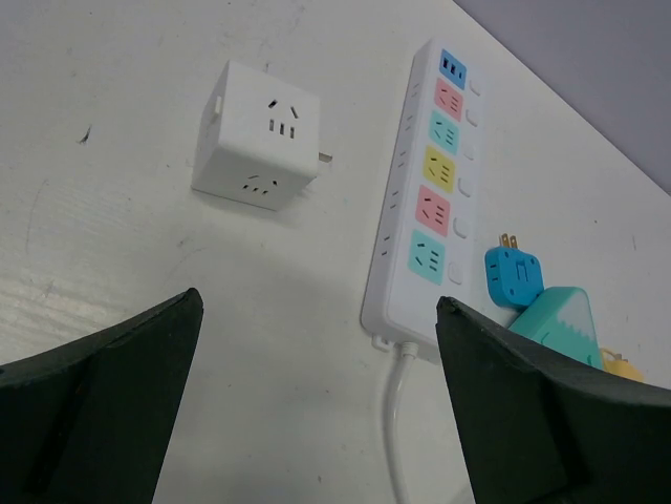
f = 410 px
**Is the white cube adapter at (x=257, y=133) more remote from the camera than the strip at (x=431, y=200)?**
No.

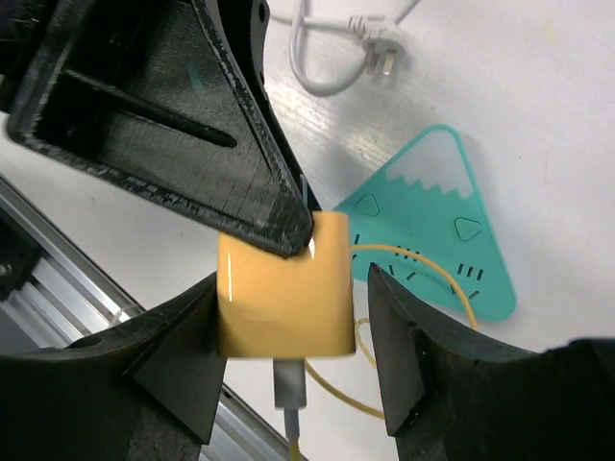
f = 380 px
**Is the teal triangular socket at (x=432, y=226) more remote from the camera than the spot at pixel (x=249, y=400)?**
No.

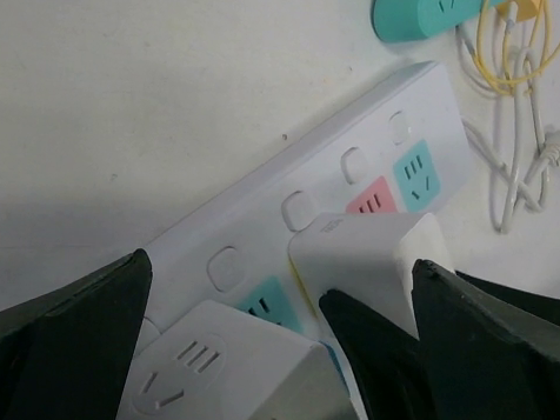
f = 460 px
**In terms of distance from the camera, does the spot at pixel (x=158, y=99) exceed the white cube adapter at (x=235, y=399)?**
Yes.

